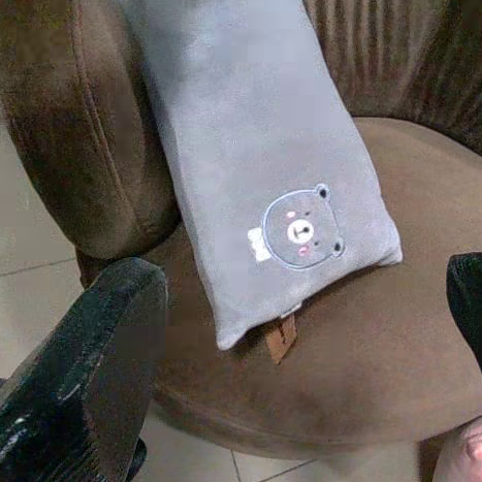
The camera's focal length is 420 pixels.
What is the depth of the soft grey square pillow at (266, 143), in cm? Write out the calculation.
True size ≈ 19.9 cm
Edges: (171, 172), (351, 119)
Size in the image = sqrt((351 - 171)^2 + (172 - 119)^2) = 188 px
Depth = focal length * true size / size in the image = 420 * 19.9 / 188 = 44.5 cm
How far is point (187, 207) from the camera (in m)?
0.411
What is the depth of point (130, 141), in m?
0.423
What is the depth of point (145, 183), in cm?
45.5
